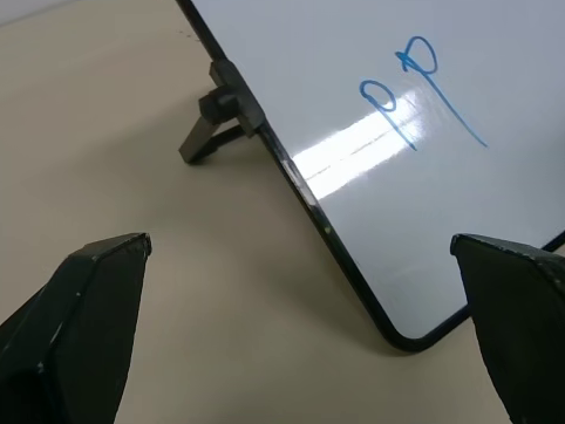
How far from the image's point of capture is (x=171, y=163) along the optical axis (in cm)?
29.4

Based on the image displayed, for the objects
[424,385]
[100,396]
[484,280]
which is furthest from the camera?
[424,385]

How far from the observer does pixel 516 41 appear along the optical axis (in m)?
0.229

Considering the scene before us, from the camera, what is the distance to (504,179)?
0.206 m

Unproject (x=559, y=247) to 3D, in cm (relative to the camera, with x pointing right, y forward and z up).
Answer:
(12.2, 20.7, -1.6)

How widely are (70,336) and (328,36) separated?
175 millimetres

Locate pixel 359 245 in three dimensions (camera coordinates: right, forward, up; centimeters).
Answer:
(3.0, 18.3, -1.3)

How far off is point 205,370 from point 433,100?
0.496 feet

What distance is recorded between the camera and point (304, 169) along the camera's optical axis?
186 mm

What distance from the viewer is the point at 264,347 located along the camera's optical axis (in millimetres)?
188

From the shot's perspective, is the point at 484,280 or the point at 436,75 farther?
the point at 436,75

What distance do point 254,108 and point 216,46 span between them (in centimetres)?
3.2

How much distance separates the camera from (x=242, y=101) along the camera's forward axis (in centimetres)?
18.3

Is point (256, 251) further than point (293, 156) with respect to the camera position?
Yes

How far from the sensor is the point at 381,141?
19.7 centimetres

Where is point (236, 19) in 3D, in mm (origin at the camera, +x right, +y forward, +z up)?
(-20, 194, 82)

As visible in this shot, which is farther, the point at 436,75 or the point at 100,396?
the point at 436,75

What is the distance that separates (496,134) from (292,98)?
0.095 m

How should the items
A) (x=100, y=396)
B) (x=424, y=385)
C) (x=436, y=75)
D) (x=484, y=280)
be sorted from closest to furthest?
(x=100, y=396)
(x=484, y=280)
(x=424, y=385)
(x=436, y=75)

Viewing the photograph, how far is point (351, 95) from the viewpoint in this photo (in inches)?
7.80

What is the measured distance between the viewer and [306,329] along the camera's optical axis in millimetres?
192

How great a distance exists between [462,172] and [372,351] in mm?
86

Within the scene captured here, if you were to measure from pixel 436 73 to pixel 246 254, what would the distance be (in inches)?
4.85
